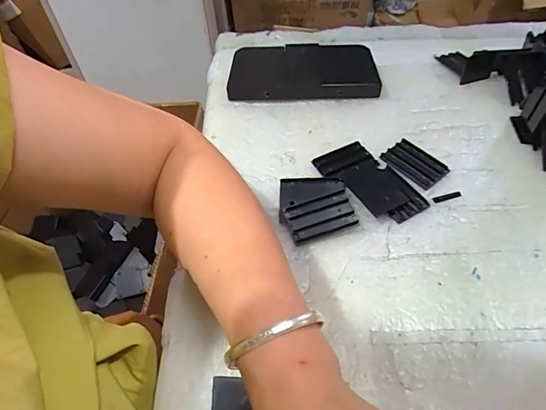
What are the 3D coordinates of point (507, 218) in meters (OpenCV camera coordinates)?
(0.198, 0.011, 0.336)

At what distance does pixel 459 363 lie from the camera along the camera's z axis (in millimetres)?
263

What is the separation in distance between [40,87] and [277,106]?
260mm

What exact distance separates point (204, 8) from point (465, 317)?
1.318m

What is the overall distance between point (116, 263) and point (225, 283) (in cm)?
93.5

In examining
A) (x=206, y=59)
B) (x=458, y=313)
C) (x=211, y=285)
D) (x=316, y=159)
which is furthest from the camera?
(x=206, y=59)

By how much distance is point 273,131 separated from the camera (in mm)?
417

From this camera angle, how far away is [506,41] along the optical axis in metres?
0.475

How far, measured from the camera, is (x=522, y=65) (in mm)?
445

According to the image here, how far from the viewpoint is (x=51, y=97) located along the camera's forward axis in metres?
0.229

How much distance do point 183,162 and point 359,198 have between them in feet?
0.537

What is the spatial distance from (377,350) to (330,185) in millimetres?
141

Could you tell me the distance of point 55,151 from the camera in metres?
0.235

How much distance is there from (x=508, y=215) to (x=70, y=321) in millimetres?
369

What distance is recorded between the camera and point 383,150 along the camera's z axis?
383mm

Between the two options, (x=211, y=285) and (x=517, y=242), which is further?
(x=517, y=242)

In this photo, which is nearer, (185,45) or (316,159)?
(316,159)

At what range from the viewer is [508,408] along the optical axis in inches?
9.65

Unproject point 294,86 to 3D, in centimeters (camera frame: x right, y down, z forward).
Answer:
(2.4, -13.4, 45.1)

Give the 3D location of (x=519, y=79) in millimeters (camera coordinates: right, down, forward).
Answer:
(275, -140, 443)

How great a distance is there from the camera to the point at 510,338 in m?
0.273

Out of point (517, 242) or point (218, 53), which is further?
point (218, 53)

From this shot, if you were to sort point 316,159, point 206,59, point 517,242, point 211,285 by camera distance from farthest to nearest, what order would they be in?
point 206,59 → point 316,159 → point 517,242 → point 211,285
